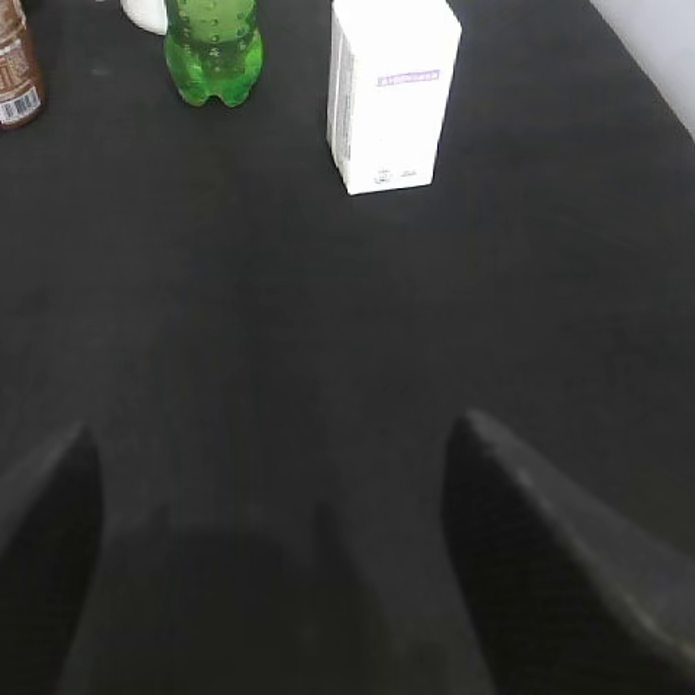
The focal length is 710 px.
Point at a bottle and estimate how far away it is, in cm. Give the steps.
Pixel: (215, 54)
Edge pixels: (165, 53), (262, 53)
Apparent size = 262 - 165 = 97 px
Real size ≈ 5.5 cm
Distance from the camera = focal length · real size / apparent size = 710 · 5.5 / 97 = 40.3 cm
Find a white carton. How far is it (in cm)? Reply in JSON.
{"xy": [394, 47], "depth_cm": 30.8}
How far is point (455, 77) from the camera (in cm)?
42.9
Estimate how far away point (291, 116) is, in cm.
41.0
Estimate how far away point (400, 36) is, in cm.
30.9
